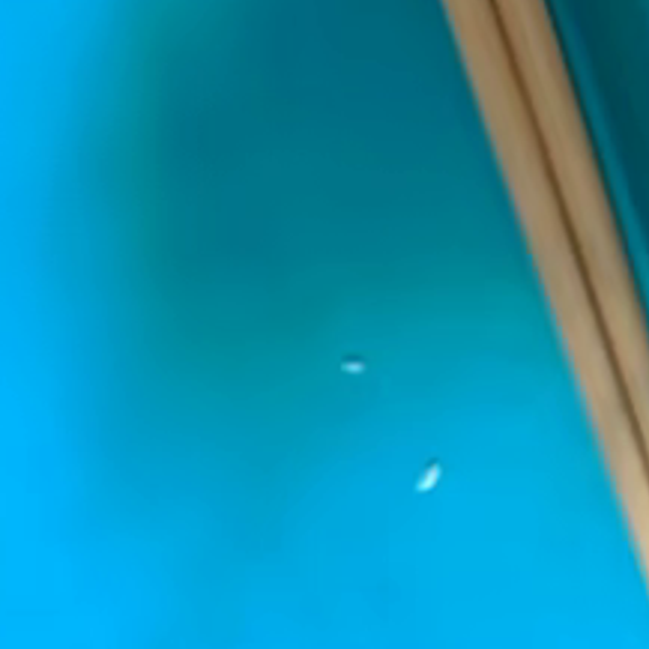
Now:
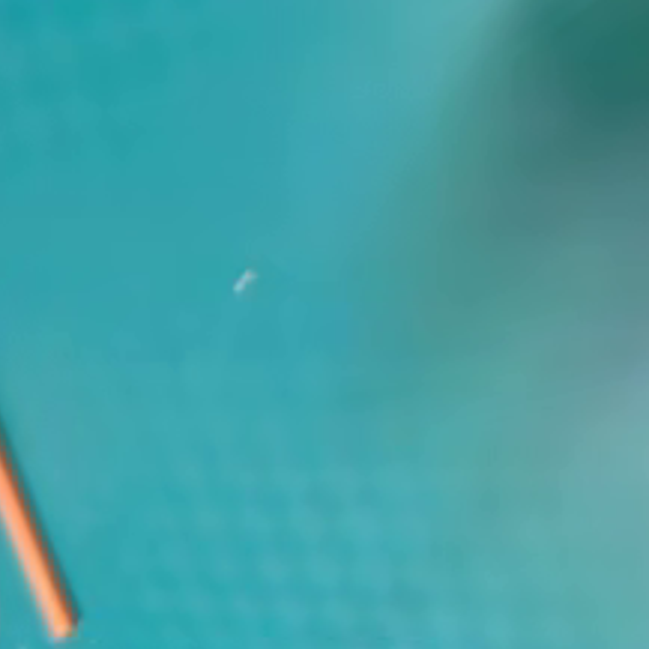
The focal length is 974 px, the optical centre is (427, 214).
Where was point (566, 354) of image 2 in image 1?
[219, 523]
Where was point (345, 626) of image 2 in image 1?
out of view
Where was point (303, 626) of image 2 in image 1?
out of view
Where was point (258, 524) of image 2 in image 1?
out of view
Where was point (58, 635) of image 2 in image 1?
out of view
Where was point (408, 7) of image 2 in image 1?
out of view
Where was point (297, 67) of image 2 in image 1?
out of view
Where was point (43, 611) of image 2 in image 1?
out of view
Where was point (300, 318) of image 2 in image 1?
out of view
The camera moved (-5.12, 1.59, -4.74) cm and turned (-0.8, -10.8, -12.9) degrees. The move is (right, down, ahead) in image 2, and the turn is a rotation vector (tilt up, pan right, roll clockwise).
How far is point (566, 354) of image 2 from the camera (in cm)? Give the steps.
Same point in image 1: (219, 523)
Lens distortion: small
Corrected for the turn = (219, 523) rotated by (0.8, 10.8, 12.9) degrees = (345, 468)
Shift in x = 345 - 566 = -221 px
Pixels from centre = 345 - 427 = -82 px
Depth = (focal length · move right - pixels from centre · move ahead) / shift = (974 · (-5.12) - (-82) · (-4.74)) / (-221) = (-4986.88 - 388.68) / (-221) = -5375.56 / (-221) = 24.3 cm
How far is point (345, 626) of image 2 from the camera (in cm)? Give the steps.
Same point in image 1: out of view, so can't triangulate
Estimated depth ≈ 30.5 cm
